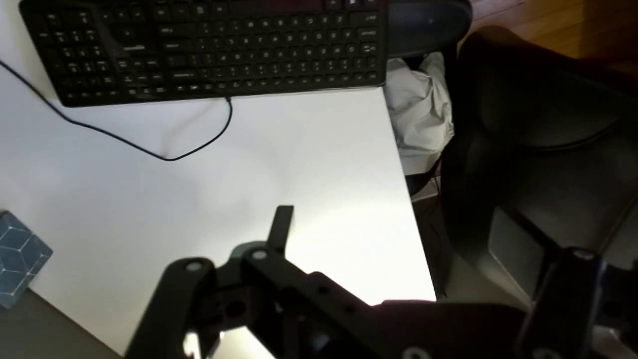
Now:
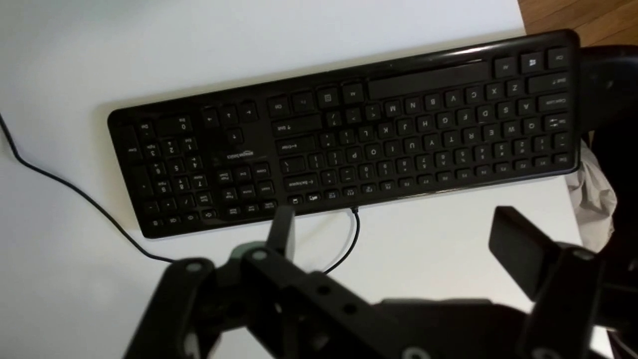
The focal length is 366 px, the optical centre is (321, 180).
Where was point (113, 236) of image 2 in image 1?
[37, 103]
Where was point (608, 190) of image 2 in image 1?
[447, 103]
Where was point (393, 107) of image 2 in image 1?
[250, 24]
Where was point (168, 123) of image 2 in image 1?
[72, 15]
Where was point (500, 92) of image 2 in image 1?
[329, 21]
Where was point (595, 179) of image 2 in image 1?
[439, 93]
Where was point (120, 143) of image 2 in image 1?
[32, 28]
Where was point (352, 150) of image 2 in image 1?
[221, 53]
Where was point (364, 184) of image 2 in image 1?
[232, 80]
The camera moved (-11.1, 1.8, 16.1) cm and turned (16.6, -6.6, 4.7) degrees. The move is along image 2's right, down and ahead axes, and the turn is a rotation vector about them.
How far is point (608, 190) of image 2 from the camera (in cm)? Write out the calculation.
In image 1: (447, 103)
Lens distortion: small
Without the rotation = (447, 103) rotated by (-16.6, 6.6, -4.7) degrees = (490, 197)
Parallax in x = 490 - 608 = -118 px
Pixels from centre = 490 - 321 = 169 px
Depth = (focal length · move right - pixels from centre · move ahead) / parallax = (366 · (-11.1) - 169 · 16.1) / (-118) = (-4062.6 - 2720.9) / (-118) = -6783.5 / (-118) = 57.5 cm
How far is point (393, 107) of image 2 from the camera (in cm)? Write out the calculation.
In image 1: (250, 24)
Lens distortion: small
Without the rotation = (250, 24) rotated by (-16.6, 6.6, -4.7) degrees = (289, 144)
Parallax in x = 289 - 393 = -104 px
Pixels from centre = 289 - 321 = -32 px
Depth = (focal length · move right - pixels from centre · move ahead) / parallax = (366 · (-11.1) - (-32) · 16.1) / (-104) = (-4062.6 - (-515.2)) / (-104) = -3547.4 / (-104) = 34.1 cm
